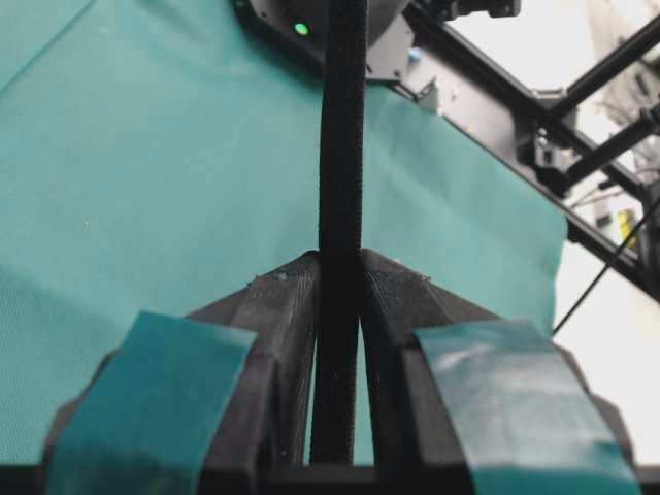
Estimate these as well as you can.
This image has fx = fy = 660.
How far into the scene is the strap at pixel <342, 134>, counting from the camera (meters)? Roughly 0.15 meters.
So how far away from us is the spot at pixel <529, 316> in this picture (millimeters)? The spot at pixel <529, 316> sits about 576 millimeters away.
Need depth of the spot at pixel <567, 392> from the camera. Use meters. 0.07 meters.
